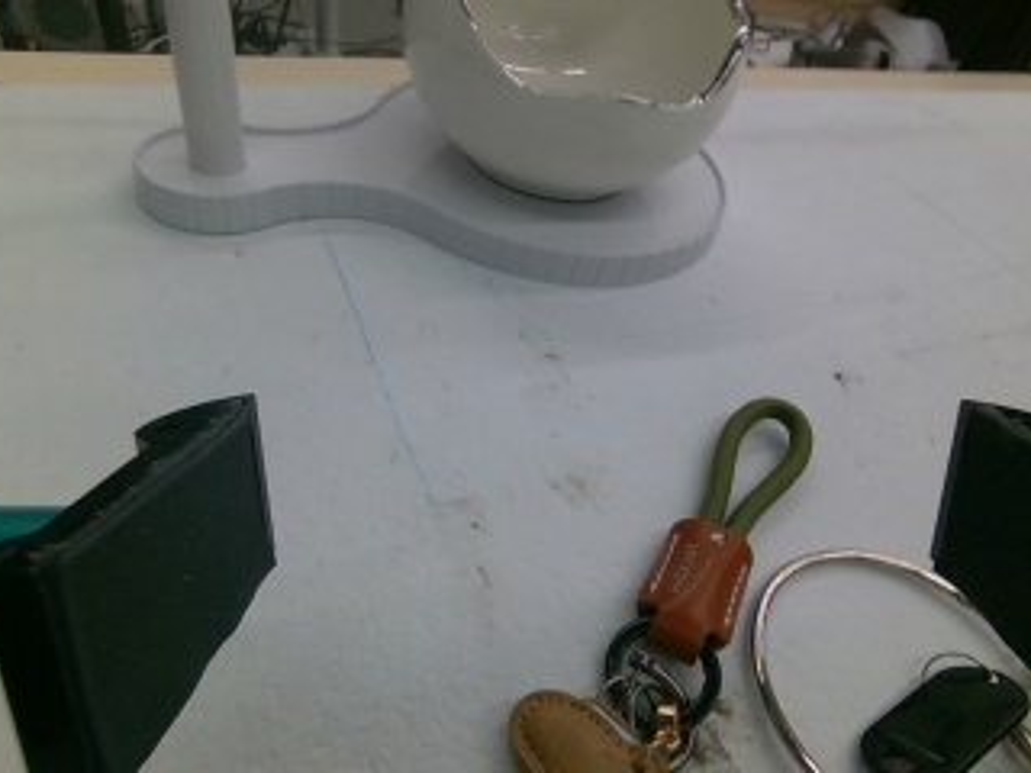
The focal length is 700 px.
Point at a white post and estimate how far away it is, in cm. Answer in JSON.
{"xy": [220, 120], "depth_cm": 25.2}
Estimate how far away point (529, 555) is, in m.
0.190
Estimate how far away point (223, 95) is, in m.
0.247
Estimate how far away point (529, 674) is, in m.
0.167
